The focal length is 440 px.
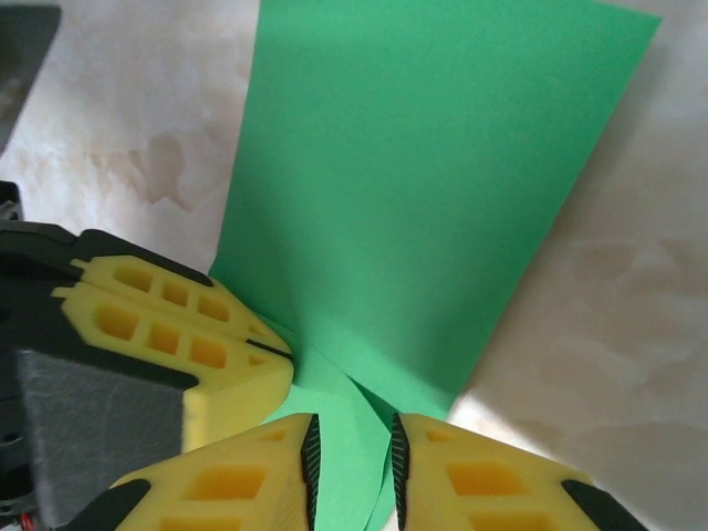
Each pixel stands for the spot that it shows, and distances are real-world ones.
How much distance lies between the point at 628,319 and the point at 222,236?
120 millimetres

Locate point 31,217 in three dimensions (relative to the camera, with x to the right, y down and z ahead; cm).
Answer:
(-19.7, -3.2, 26.3)

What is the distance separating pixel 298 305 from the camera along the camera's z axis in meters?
0.13

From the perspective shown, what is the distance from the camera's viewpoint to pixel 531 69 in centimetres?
8.1

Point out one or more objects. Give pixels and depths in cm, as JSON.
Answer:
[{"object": "paper", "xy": [431, 188], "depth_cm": 9.9}]

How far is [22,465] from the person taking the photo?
113 millimetres

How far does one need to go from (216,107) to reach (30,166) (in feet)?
0.59

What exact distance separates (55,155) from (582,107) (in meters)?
0.25

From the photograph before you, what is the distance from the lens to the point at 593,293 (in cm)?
8.2

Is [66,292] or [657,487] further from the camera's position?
[66,292]

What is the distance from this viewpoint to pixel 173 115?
154mm

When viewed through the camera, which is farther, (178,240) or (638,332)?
(178,240)

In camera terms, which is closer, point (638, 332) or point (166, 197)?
point (638, 332)

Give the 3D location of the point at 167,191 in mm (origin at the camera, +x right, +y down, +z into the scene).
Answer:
(-71, -30, 165)

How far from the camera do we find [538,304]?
8.9 cm

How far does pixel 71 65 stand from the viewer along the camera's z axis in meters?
0.19

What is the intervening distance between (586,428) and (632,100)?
0.06 m

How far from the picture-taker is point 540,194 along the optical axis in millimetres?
85
